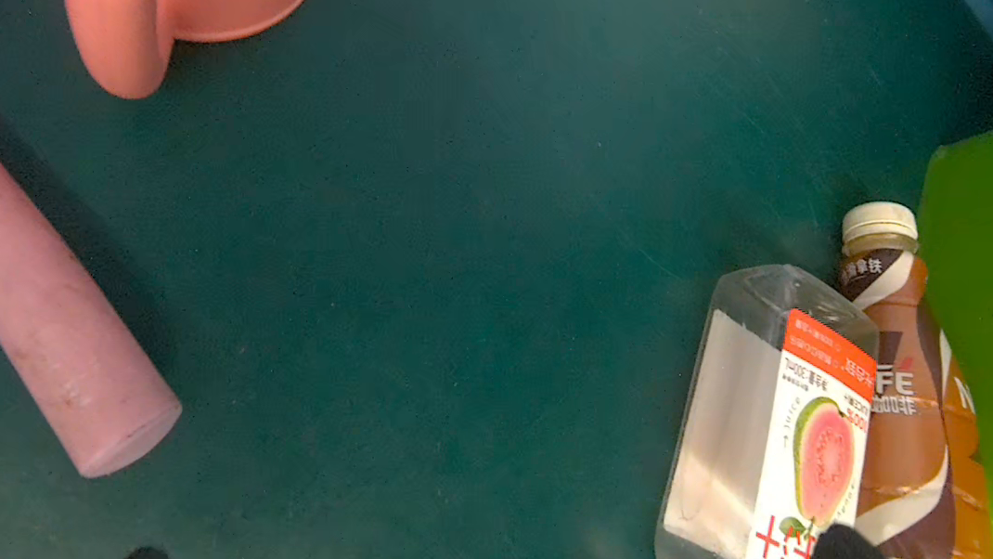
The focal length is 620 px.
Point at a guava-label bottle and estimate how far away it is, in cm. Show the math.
Pixel: (768, 463)
Opposite edges: (671, 476), (856, 504)
Size in the image = √((856 − 671)² + (504 − 476)²) = 187 px
Actual size ≈ 6.9 cm
Depth = focal length × actual size / size in the image = 620 × 6.9 / 187 = 22.9 cm
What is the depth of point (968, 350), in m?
0.31
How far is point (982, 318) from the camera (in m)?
0.31
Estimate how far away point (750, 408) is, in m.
0.23
